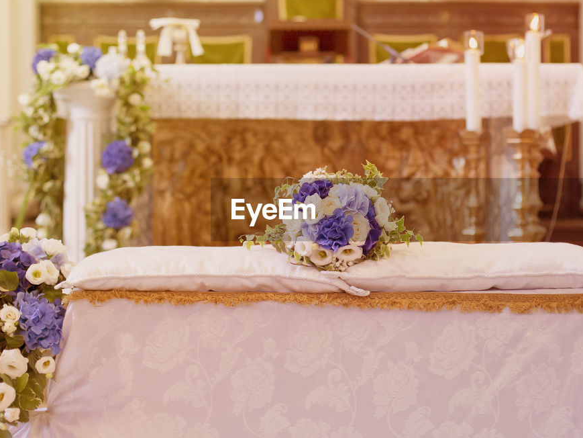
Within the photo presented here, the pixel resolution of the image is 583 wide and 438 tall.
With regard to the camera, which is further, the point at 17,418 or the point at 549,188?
the point at 549,188

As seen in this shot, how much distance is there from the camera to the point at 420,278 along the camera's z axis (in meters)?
1.89

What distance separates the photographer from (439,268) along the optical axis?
189 cm

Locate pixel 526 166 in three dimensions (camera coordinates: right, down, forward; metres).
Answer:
(1.16, -0.26, 3.76)

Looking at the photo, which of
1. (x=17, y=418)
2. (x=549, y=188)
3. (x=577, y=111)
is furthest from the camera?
(x=549, y=188)

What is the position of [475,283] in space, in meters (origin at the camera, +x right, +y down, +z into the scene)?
(0.45, 0.16, 1.89)

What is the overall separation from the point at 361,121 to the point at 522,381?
98.6 inches

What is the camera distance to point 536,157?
3.81 meters

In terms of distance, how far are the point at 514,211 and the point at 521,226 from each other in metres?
0.11

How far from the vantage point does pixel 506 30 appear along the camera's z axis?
6553mm

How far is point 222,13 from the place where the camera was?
6790mm

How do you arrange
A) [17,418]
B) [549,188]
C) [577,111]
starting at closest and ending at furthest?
[17,418], [577,111], [549,188]

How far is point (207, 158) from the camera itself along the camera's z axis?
4224 millimetres

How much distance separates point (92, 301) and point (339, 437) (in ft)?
2.25

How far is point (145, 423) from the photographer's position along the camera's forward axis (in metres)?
1.90

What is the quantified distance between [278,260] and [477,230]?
2.28m

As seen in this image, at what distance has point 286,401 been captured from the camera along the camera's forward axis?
1.88 meters

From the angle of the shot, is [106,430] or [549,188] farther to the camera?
[549,188]

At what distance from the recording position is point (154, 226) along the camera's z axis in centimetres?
416

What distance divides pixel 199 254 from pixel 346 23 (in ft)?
13.1

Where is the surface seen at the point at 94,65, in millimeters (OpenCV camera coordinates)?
(-948, -739, 3776)

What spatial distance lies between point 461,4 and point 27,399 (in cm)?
568

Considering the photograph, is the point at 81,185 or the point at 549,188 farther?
the point at 549,188
